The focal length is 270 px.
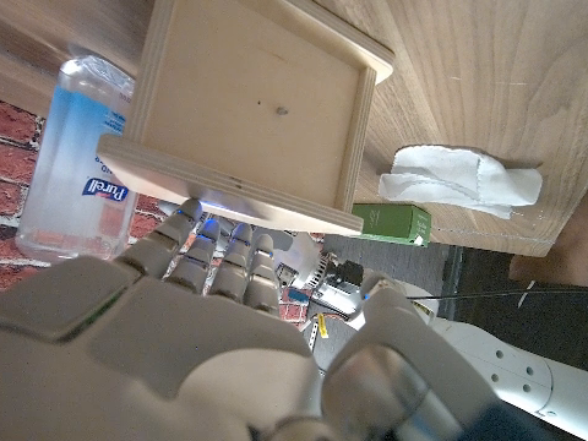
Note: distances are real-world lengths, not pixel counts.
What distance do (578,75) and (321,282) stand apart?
253mm

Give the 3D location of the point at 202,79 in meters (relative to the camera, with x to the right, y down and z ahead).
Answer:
(-0.048, -0.068, 0.138)

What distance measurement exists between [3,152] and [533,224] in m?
0.91

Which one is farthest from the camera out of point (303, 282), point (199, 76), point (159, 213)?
point (159, 213)

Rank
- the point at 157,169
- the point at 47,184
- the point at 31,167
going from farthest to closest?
the point at 31,167, the point at 47,184, the point at 157,169

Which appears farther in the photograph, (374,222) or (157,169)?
(374,222)

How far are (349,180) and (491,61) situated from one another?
103mm

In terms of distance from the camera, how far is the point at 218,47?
0.14m

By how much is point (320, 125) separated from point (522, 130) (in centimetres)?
17.7

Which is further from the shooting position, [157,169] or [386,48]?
[386,48]

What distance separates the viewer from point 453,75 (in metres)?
0.19

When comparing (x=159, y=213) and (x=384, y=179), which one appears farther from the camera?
(x=159, y=213)

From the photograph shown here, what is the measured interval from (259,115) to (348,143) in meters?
0.06

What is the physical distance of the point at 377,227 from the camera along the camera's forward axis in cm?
56.2

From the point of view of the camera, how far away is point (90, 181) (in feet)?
0.78

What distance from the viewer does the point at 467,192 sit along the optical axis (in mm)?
323

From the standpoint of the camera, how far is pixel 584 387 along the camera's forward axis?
0.979ft

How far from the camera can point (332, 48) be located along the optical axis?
0.17 m

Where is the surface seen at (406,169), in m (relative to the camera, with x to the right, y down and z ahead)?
(0.128, -0.054, 0.337)

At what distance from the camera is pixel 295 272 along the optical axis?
0.34 metres

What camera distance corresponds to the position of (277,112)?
0.511 ft

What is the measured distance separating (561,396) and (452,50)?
0.33 m

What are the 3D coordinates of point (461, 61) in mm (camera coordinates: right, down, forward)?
(100, -88, 181)
